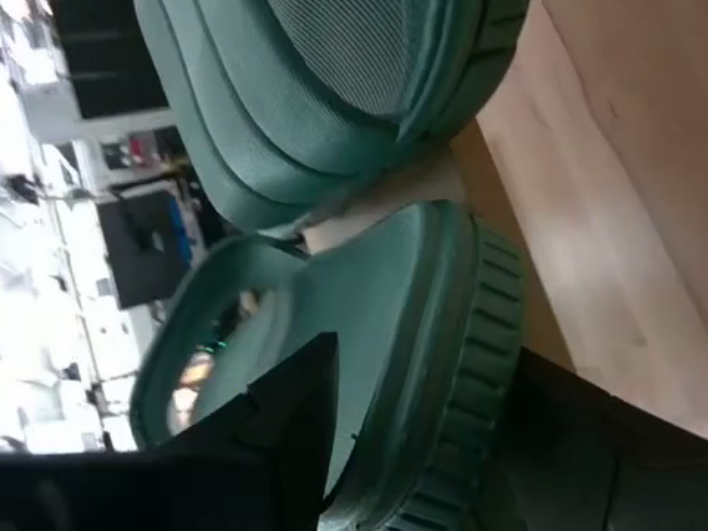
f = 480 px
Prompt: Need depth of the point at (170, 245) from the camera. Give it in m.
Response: 2.969

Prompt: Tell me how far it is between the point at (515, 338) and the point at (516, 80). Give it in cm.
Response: 26.0

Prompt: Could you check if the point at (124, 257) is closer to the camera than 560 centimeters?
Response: yes

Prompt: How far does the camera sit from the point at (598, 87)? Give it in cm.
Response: 24.7

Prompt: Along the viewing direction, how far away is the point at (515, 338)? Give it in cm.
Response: 8.5

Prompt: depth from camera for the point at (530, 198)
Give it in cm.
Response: 31.6

